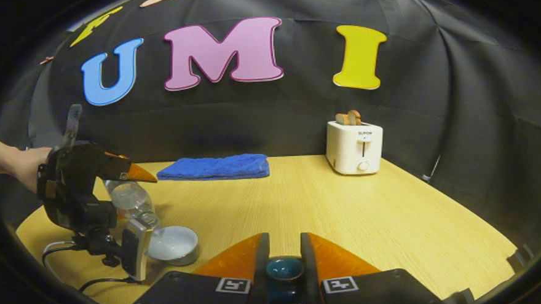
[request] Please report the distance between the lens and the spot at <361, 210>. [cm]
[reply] 33.0 centimeters.
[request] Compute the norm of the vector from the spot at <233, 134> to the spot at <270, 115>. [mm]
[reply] 143 millimeters.
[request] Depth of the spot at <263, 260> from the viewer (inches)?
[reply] 3.8 inches.
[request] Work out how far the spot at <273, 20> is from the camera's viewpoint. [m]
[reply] 0.485 meters.
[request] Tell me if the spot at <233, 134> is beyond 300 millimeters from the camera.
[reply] Yes.
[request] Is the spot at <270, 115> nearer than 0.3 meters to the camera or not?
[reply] No.
